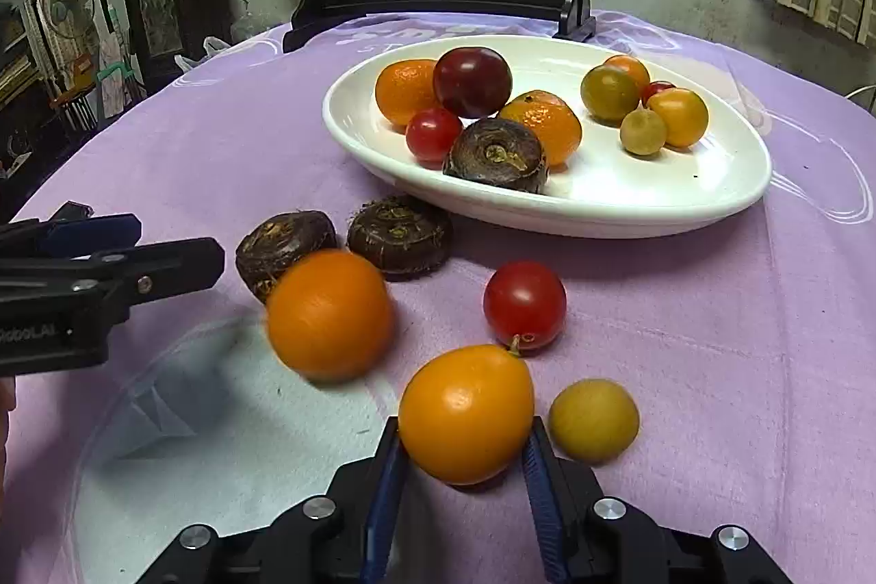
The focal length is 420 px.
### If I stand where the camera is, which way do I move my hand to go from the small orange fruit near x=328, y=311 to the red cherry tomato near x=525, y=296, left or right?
Right

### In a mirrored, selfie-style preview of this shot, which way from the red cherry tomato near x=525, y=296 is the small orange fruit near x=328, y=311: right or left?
Right

